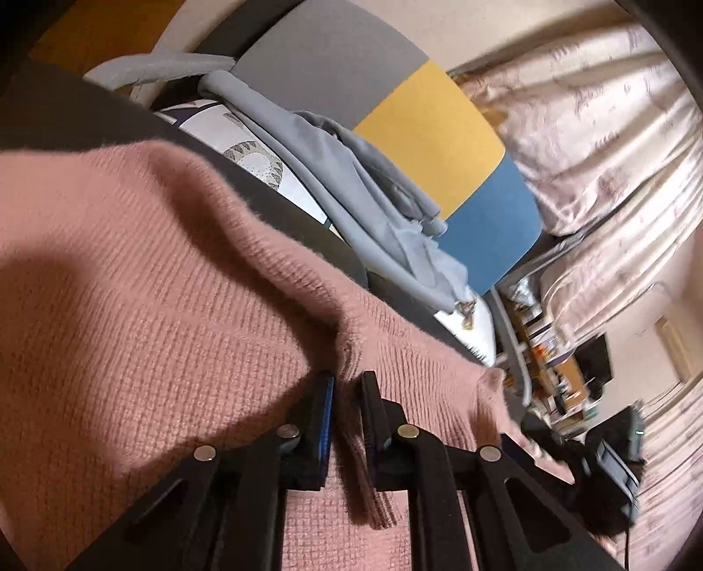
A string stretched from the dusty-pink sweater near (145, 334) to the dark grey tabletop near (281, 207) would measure 16.1 centimeters.
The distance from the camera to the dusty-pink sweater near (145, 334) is 8.0 centimeters.
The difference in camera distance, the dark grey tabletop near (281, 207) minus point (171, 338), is 12.3 centimeters.
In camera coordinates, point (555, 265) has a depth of 101.8 centimeters.
